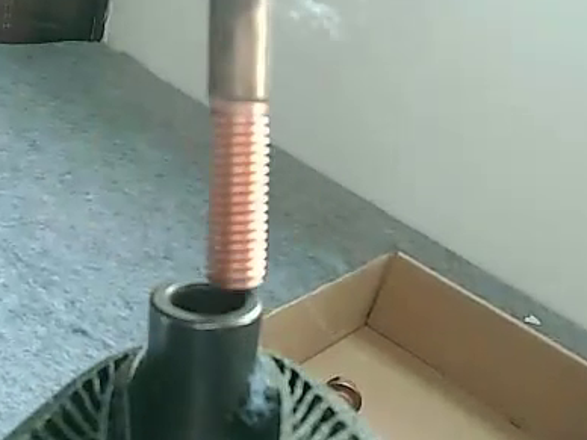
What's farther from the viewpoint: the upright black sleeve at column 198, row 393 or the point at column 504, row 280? The point at column 504, row 280, by depth.
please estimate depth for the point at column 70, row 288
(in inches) Around 14.5 in.
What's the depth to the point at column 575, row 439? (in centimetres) 34.6 cm or so.
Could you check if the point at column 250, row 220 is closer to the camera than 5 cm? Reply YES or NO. NO
